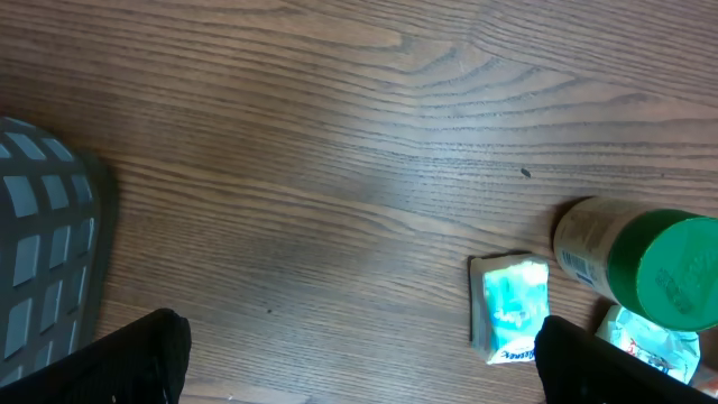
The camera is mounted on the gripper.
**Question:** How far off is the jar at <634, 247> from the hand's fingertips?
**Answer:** About 186 mm.

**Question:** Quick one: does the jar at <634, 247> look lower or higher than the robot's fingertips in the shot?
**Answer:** Higher.

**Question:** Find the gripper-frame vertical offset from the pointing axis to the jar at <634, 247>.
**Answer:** Down: 38 mm.

